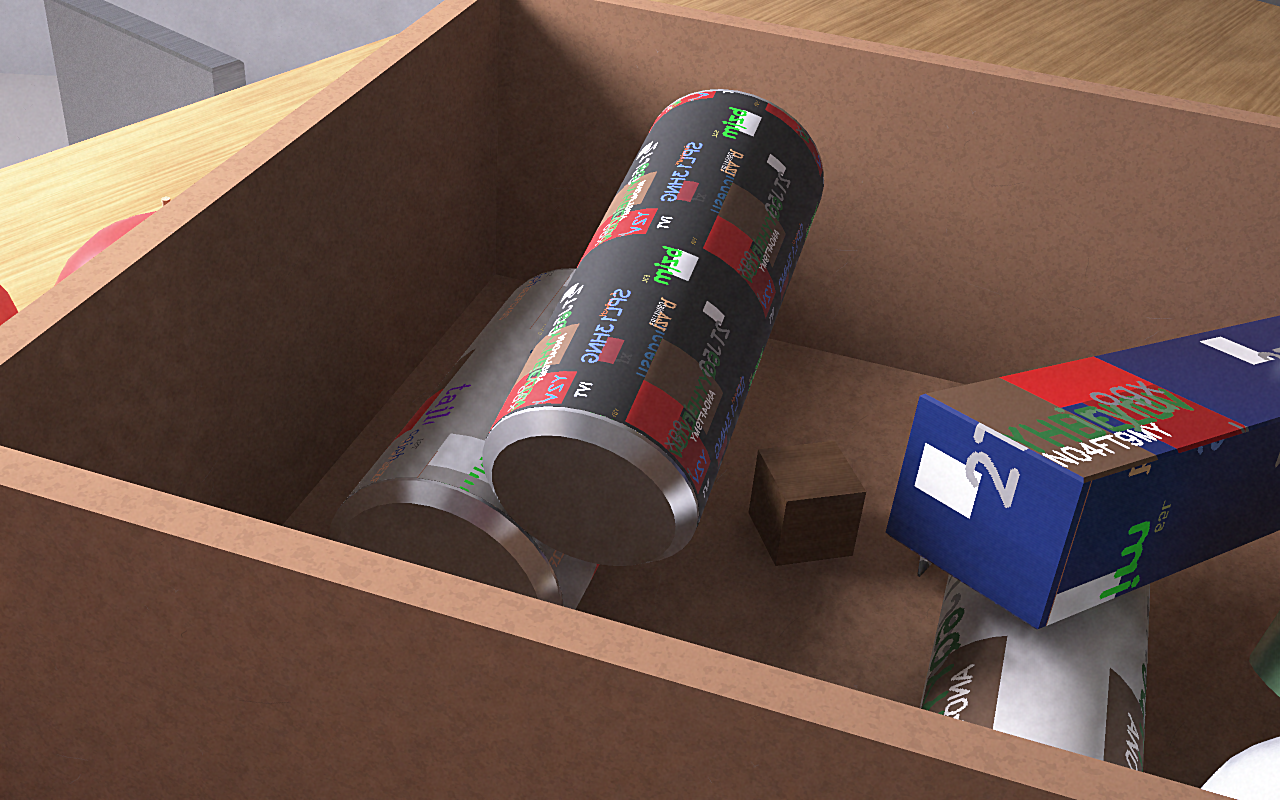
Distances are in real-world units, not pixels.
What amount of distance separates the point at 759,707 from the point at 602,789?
0.040 m

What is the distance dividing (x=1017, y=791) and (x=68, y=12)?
191.4 cm

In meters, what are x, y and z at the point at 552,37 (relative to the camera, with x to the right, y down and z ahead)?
(-0.031, -0.127, 0.494)

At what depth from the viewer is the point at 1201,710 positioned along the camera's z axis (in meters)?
0.391

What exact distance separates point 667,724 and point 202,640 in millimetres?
90

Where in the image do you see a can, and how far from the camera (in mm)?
(658, 334), 325 mm

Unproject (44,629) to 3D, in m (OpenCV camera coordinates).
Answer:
(-0.116, 0.045, 0.275)

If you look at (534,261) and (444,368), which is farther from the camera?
(534,261)

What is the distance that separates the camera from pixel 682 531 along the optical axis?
0.322 metres

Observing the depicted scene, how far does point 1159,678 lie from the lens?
0.400 m

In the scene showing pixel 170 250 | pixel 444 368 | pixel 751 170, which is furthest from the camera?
pixel 444 368

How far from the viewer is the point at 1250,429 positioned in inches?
13.37

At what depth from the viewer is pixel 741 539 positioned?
0.436 meters

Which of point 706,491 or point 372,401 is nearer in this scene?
point 706,491

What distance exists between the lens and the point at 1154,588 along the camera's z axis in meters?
0.432

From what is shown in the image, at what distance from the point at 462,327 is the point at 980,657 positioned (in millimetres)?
255

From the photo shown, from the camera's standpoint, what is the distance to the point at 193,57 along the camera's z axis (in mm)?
1738

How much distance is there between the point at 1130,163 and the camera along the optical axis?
17.86 inches
